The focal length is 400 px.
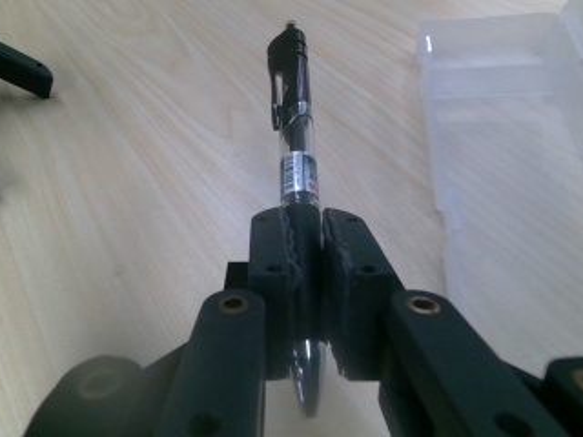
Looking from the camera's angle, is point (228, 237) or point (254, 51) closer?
point (228, 237)

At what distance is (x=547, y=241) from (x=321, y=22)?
0.646ft

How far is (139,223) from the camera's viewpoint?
200mm

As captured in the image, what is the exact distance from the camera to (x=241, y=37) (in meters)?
0.275

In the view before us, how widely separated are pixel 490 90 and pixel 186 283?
0.192m

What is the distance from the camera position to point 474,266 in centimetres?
17.1

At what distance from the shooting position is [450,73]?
9.18 inches

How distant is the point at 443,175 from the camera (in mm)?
196

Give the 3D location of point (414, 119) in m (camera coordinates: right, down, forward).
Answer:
(0.066, -0.054, 0.218)

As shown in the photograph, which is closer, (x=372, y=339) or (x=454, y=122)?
(x=372, y=339)

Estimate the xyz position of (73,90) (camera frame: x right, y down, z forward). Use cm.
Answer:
(-15.1, -8.9, 26.5)

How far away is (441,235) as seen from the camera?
0.591ft

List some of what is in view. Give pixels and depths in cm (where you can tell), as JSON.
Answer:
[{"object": "black pen", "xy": [296, 137], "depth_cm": 12.5}, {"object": "clear case", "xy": [521, 164]}]

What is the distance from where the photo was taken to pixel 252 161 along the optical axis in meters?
0.213

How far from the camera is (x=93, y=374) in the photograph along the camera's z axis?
0.055m

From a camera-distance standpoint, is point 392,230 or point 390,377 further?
point 392,230

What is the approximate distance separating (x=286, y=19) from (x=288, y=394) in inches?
9.73

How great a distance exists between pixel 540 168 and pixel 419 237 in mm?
70
